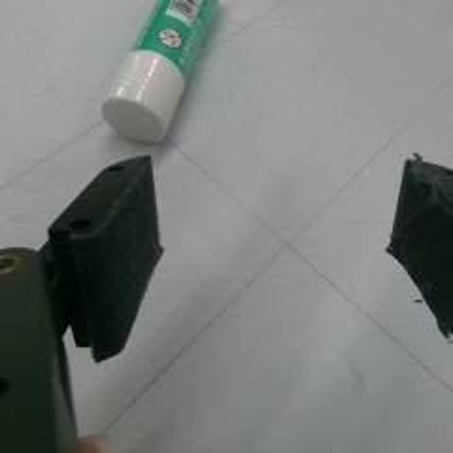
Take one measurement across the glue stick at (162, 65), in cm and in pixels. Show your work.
Real size ~ 2.4 cm
Edges: (131, 52), (190, 77)
Size in pixels = sqrt((190 - 131)**2 + (77 - 52)**2) = 64 px
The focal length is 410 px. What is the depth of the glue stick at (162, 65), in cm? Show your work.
Distance = focal length * real size / size in pixels = 410 * 2.4 / 64 = 15.4 cm
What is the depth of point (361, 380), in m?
0.137
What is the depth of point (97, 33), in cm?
19.2
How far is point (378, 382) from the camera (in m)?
0.138
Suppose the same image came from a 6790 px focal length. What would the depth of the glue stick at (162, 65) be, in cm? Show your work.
Distance = focal length * real size / size in pixels = 6790 * 2.4 / 64 = 254.6 cm
